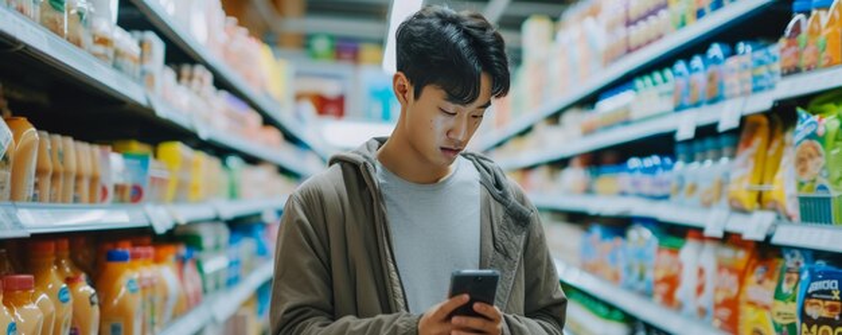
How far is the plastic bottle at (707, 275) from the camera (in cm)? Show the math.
Endpoints: (710, 237), (702, 320)
Actual size ≈ 27.7 cm
Size in pixels = sqrt((710 - 702)^2 + (320 - 237)^2) = 83 px
Focal length ≈ 770 px
Depth = focal length * actual size / size in pixels = 770 * 27.7 / 83 = 257.0 cm
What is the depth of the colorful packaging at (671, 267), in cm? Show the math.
Endpoints: (670, 235), (664, 306)
Actual size ≈ 26.7 cm
Size in pixels = sqrt((670 - 664)^2 + (306 - 235)^2) = 71 px
Depth = focal length * actual size / size in pixels = 770 * 26.7 / 71 = 289.6 cm
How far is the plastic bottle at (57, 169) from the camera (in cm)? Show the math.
Endpoints: (57, 134), (57, 202)
Actual size ≈ 15.8 cm
Size in pixels = 202 - 134 = 68 px
Depth = focal length * actual size / size in pixels = 770 * 15.8 / 68 = 178.9 cm
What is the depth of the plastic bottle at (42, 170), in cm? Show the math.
Endpoints: (46, 132), (41, 202)
Actual size ≈ 15.4 cm
Size in pixels = sqrt((46 - 41)^2 + (202 - 132)^2) = 70 px
Depth = focal length * actual size / size in pixels = 770 * 15.4 / 70 = 169.4 cm
